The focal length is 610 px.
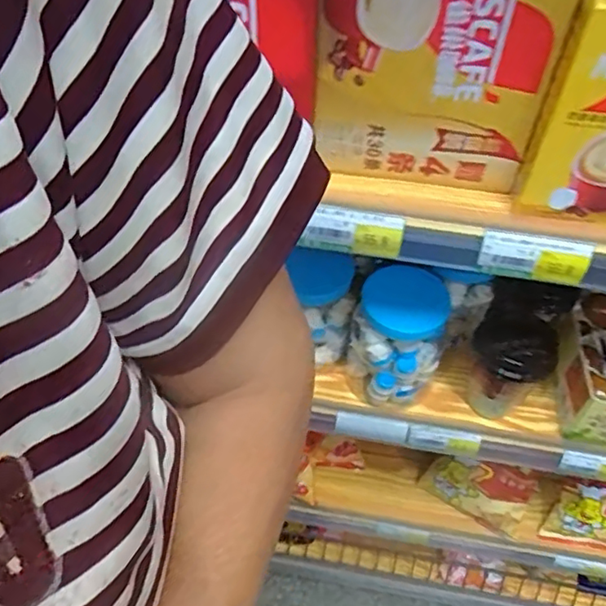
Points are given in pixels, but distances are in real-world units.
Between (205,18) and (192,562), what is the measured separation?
216 millimetres

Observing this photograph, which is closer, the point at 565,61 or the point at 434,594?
the point at 565,61

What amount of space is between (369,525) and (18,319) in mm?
851

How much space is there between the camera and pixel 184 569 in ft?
0.863

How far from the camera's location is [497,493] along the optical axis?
0.865m

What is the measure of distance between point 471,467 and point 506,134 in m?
0.569

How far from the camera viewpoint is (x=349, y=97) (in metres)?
0.434

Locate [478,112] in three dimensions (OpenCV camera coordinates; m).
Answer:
(0.123, -0.133, 0.424)

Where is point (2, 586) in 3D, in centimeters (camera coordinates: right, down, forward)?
(-8.8, 8.3, 17.9)

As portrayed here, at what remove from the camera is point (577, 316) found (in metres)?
0.678

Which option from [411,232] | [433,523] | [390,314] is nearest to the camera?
[411,232]

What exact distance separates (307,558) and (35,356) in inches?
42.28

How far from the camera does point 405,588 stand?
111.3cm

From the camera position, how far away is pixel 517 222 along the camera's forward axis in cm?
45.1

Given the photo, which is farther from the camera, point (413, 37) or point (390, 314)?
point (390, 314)

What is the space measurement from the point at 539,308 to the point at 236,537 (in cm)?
50.0

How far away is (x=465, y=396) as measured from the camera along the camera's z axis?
0.699 metres

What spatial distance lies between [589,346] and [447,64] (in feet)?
1.371

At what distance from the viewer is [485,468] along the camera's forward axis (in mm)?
859

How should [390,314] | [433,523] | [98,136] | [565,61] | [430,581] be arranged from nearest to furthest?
[98,136] < [565,61] < [390,314] < [433,523] < [430,581]

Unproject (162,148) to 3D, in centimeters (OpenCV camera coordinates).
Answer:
(-4.5, -4.9, 19.5)

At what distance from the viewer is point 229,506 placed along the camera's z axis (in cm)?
27.6
